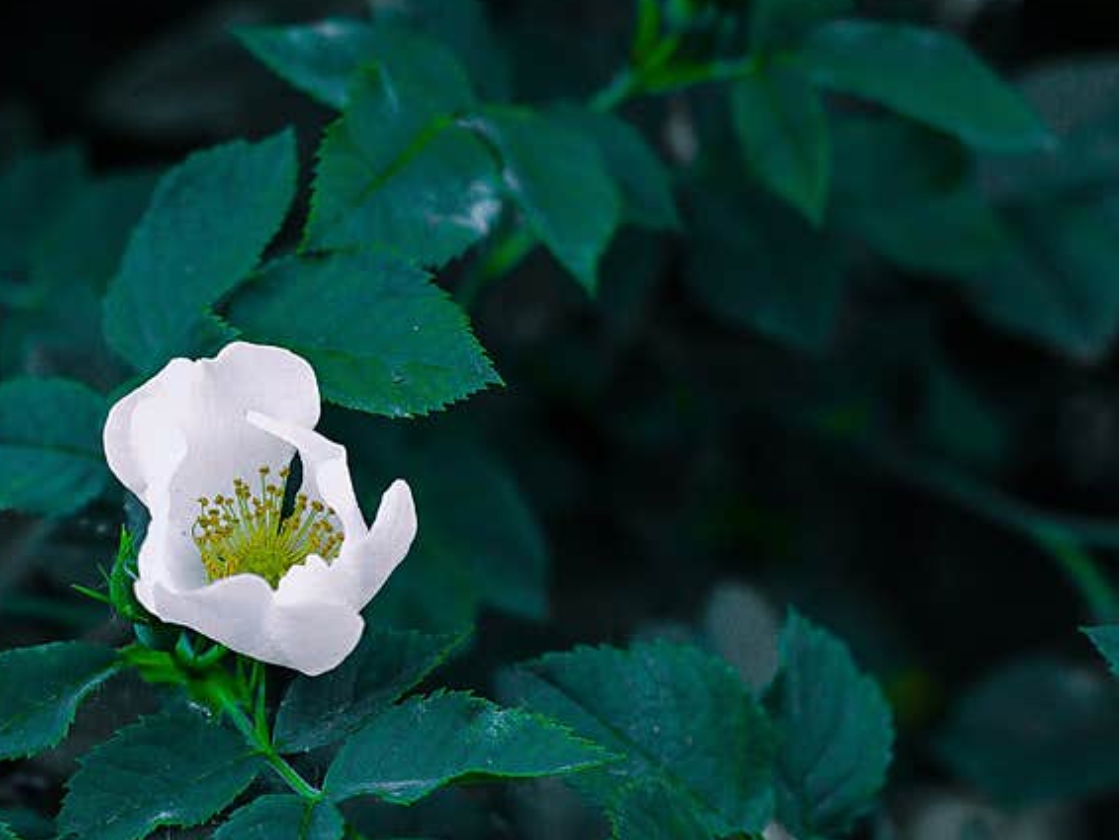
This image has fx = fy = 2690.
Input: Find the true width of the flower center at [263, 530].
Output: Something like 20 millimeters.
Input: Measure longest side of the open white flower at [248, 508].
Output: I'd say 46 millimeters.
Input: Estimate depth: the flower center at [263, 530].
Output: About 375 millimeters from the camera.
